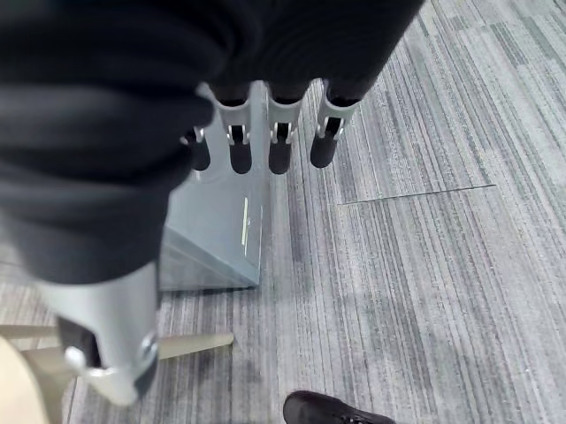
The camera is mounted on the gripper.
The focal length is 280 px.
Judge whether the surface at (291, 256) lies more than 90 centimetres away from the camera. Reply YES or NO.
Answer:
NO.
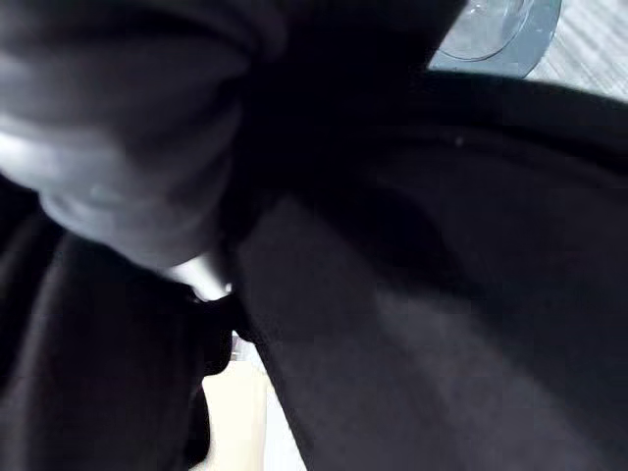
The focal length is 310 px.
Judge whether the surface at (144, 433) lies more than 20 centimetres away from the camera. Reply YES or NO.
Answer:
NO.
